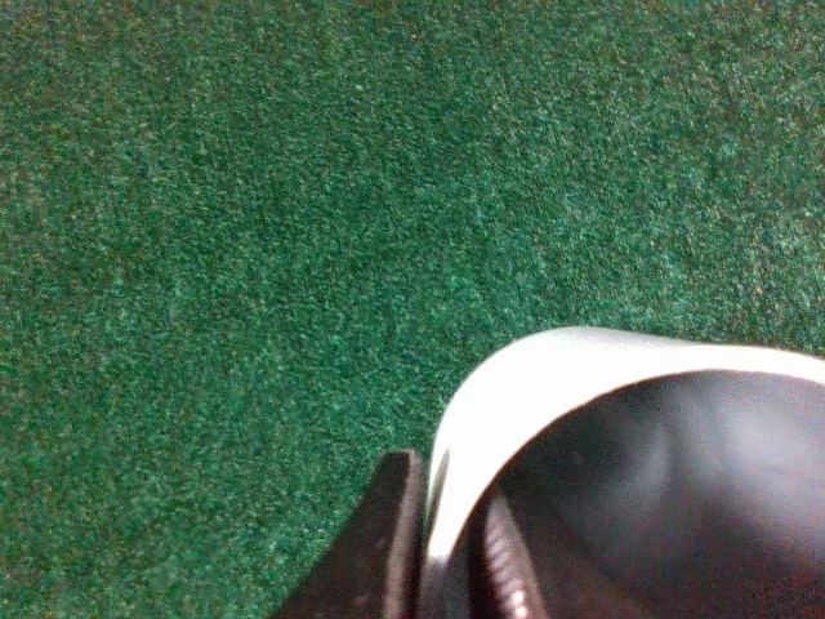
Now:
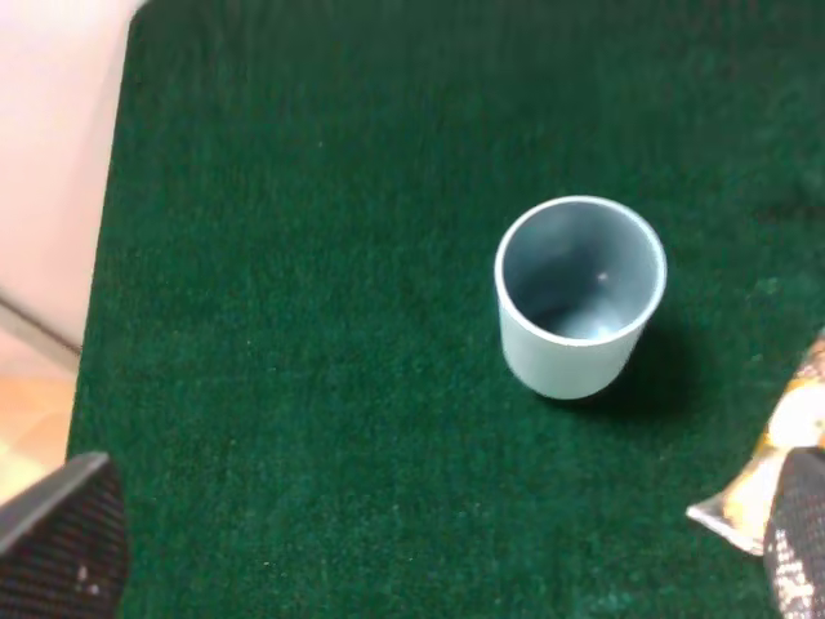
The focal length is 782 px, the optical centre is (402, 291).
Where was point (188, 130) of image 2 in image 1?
out of view
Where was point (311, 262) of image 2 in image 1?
[26, 360]
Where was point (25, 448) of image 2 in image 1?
out of view
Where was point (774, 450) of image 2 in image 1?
out of view
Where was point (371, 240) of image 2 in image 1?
[133, 289]
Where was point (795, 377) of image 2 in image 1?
out of view
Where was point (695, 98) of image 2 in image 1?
out of view
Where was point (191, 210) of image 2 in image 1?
out of view
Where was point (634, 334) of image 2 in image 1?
out of view
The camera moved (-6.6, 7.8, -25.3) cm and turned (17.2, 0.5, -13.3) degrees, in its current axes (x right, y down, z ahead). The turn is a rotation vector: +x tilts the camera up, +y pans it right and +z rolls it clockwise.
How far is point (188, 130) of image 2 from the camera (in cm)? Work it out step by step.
In image 1: out of view, so can't triangulate
Depth by eye ≈ 51.5 cm
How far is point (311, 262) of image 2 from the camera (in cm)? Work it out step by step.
In image 1: (26, 360)
Lens distortion: small
Corrected for the turn = (26, 360) rotated by (-17.2, -0.5, 13.3) degrees = (-39, 511)
Disparity in x = -39 − 311 = -350 px
Pixels from centre = -39 − 402 = -441 px
Depth = (focal length × move right − pixels from centre × move ahead) / disparity = (782 × (-6.6) − (-441) × (-25.3)) / (-350) = (-5161.2 − 11157.3) / (-350) = -16318.5 / (-350) = 46.6 cm
